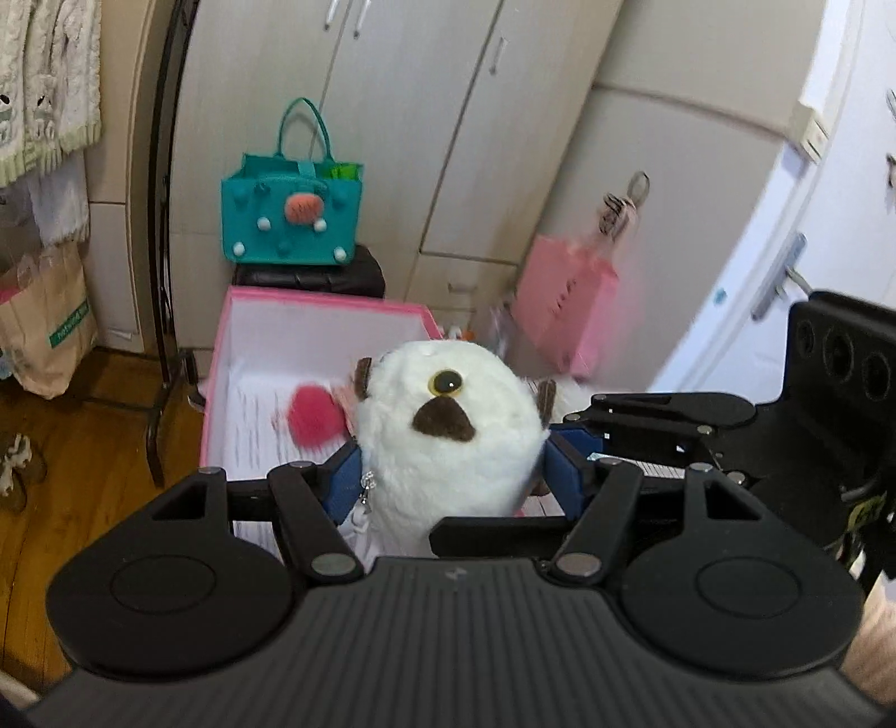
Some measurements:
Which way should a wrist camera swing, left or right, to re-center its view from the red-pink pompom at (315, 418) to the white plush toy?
Right.
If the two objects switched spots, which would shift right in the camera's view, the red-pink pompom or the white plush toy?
The red-pink pompom.
